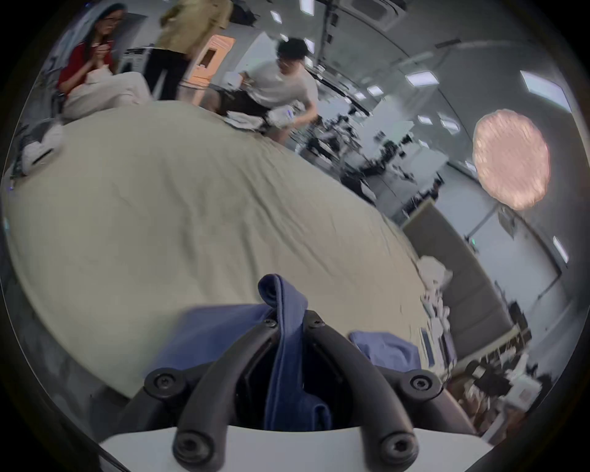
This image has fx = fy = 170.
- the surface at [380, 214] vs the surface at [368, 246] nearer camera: The surface at [368, 246]
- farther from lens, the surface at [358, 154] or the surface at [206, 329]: The surface at [358, 154]
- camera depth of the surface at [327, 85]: 16.0 feet
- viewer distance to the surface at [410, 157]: 9.5 feet
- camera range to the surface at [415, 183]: 8.2 feet
